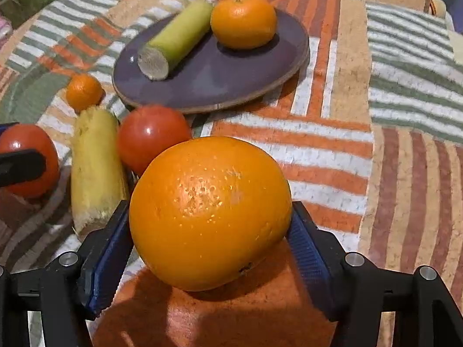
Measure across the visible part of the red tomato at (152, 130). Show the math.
Real span ≈ 4.7 cm
Endpoints: (119, 155), (178, 112)
Span in the image = √((178 - 119)² + (155 - 112)²) = 73 px
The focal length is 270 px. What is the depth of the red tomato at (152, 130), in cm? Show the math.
Depth = focal length · real span / span in the image = 270 · 4.7 / 73 = 17.4 cm
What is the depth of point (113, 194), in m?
0.145
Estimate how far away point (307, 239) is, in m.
0.086
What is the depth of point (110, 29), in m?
0.346
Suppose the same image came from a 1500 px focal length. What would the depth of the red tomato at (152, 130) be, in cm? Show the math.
Depth = focal length · real span / span in the image = 1500 · 4.7 / 73 = 96.6 cm
